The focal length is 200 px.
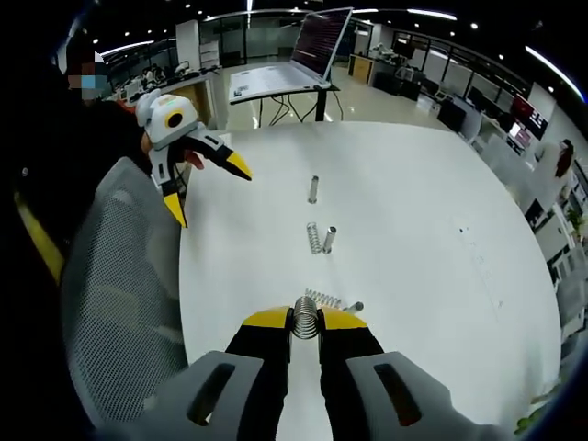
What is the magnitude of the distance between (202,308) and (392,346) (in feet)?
0.937

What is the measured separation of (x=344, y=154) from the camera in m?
0.467

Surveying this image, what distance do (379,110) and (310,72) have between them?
2924 millimetres

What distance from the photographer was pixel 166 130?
19.1 cm

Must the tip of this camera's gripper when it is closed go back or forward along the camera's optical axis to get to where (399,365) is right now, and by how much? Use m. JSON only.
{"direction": "back", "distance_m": 0.077}

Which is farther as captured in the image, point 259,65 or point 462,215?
point 259,65

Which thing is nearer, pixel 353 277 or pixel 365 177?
pixel 353 277

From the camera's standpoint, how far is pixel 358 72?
365.7 centimetres

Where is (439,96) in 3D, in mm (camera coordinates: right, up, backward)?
(3487, 3240, -3169)

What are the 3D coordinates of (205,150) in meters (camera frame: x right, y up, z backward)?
(-0.145, 0.113, -0.254)

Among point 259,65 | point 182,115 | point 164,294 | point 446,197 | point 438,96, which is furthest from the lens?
point 259,65

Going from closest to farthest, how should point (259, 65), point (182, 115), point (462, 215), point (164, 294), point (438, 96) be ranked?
point (182, 115) < point (164, 294) < point (462, 215) < point (438, 96) < point (259, 65)

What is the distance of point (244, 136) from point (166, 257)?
395 millimetres

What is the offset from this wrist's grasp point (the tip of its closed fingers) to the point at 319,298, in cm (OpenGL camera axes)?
(2.1, -4.3, -14.0)

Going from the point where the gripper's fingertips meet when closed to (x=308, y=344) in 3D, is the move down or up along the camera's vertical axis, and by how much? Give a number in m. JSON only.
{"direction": "down", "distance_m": 0.097}

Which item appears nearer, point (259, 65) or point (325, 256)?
point (325, 256)

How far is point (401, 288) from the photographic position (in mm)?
274

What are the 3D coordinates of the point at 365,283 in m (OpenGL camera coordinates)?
(0.098, -0.090, -0.279)

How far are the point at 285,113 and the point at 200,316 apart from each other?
2.630 m

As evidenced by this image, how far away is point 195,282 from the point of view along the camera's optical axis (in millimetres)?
265

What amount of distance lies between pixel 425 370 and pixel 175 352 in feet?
1.272

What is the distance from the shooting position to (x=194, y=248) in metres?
0.300

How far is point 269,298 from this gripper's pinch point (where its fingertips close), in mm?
151

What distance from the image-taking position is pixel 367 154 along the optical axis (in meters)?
0.476

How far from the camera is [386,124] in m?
0.619

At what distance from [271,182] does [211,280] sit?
0.228m

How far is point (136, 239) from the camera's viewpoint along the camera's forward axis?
8.86 inches
